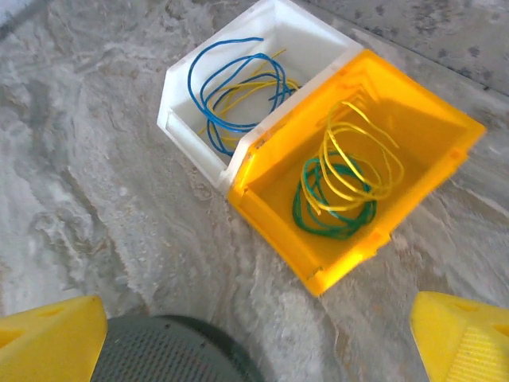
Hand cam up/down from the gripper's centerline for the white bin at x=319, y=51: up
the white bin at x=319, y=51 camera range (cm): 31
the white bin at x=319, y=51 lateral position vs fingertips (cm; count right as positive): +6
pre-approach TCP alignment for the yellow bin at x=433, y=134 (cm; count right and down as positive): [+15, +0]
axial distance tip to the yellow bin at x=433, y=134 (cm): 19
